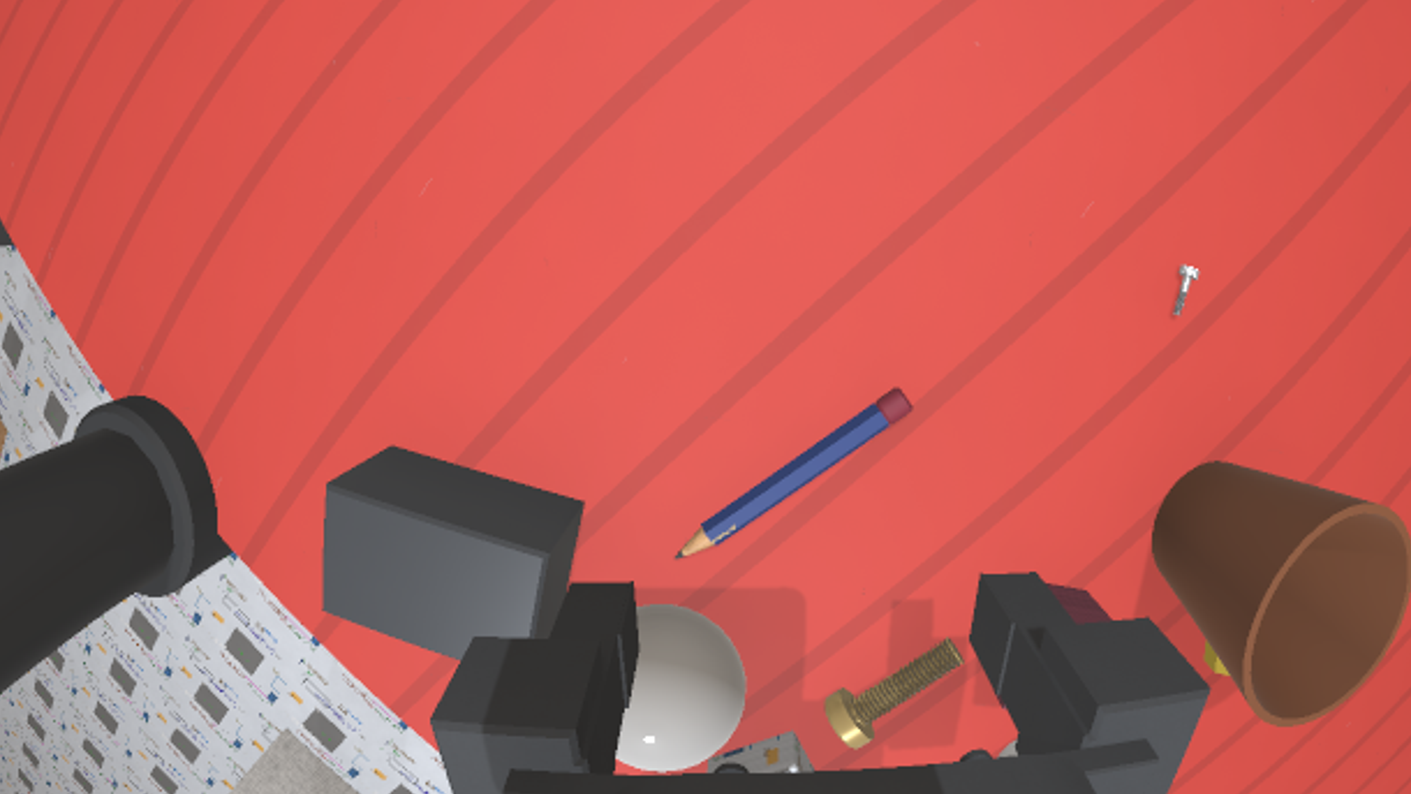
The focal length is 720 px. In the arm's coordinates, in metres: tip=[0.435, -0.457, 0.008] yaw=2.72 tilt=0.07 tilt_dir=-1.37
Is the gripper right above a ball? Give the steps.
Ball: at (681, 690)
Going straight down, the gripper lands at: (793, 490)
Gap right in the image ≈ -0.033 m
Gap up in the image ≈ -0.048 m
Image right, in the arm's axes = (cos(yaw), sin(yaw)) = (cos(2.72), sin(2.72)) = (-0.912, 0.409)
Image up, in the arm's axes = (-sin(yaw), cos(yaw)) = (-0.409, -0.912)
Move = gap right × image right + gap up × image up = -0.033 × (-0.912, 0.409) + (-0.048) × (-0.409, -0.912) = (0.050, 0.030) m
Goal = tip + move = (0.435, -0.457) + (0.050, 0.030) = (0.485, -0.427) m
Length of the move = √(0.050² + 0.030²) = 0.058 m
Lined up (within 0.02 m)? 0.058 ≥ 0.02, so no
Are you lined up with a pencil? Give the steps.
Pencil: at (799, 471)
Going straight down, the gripper lands at: (793, 490)
Gap right in the image ≈ 0.002 m
Gap up in the image ≈ 0.008 m
Image right, in the arm's axes = (cos(yaw), sin(yaw)) = (cos(2.72), sin(2.72)) = (-0.912, 0.409)
Image up, in the arm's axes = (-sin(yaw), cos(yaw)) = (-0.409, -0.912)
Move = gap right × image right + gap up × image up = 0.002 × (-0.912, 0.409) + 0.008 × (-0.409, -0.912) = (-0.005, -0.006) m
Goal = tip + move = (0.435, -0.457) + (-0.005, -0.006) = (0.430, -0.463) m
Length of the move = √((-0.005)² + (-0.006)²) = 0.008 m
Lined up (within 0.02 m)? 0.008 < 0.02, so yes
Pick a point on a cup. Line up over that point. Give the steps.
Cup: at (1317, 607)
Going straight down, the gripper lands at: (793, 490)
Gap right in the image ≈ 0.193 m
Gap up in the image ≈ -0.031 m
Image right, in the arm's axes = (cos(yaw), sin(yaw)) = (cos(2.72), sin(2.72)) = (-0.912, 0.409)
Image up, in the arm's axes = (-sin(yaw), cos(yaw)) = (-0.409, -0.912)
Move = gap right × image right + gap up × image up = 0.193 × (-0.912, 0.409) + (-0.031) × (-0.409, -0.912) = (-0.163, 0.107) m
Goal = tip + move = (0.435, -0.457) + (-0.163, 0.107) = (0.272, -0.350) m
Length of the move = √((-0.163)² + 0.107²) = 0.195 m
Lined up already (within 0.02 m)? 0.195 ≥ 0.02, so no
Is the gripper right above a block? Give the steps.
Block: at (445, 552)
Going straight down, the gripper lands at: (793, 490)
Gap right in the image ≈ -0.102 m
Gap up in the image ≈ -0.006 m
Image right, in the arm's axes = (cos(yaw), sin(yaw)) = (cos(2.72), sin(2.72)) = (-0.912, 0.409)
Image up, in the arm's axes = (-sin(yaw), cos(yaw)) = (-0.409, -0.912)
Move = gap right × image right + gap up × image up = -0.102 × (-0.912, 0.409) + (-0.006) × (-0.409, -0.912) = (0.095, -0.036) m
Goal = tip + move = (0.435, -0.457) + (0.095, -0.036) = (0.530, -0.493) m
Length of the move = √(0.095² + (-0.036)²) = 0.102 m
Lined up (within 0.02 m)? 0.102 ≥ 0.02, so no
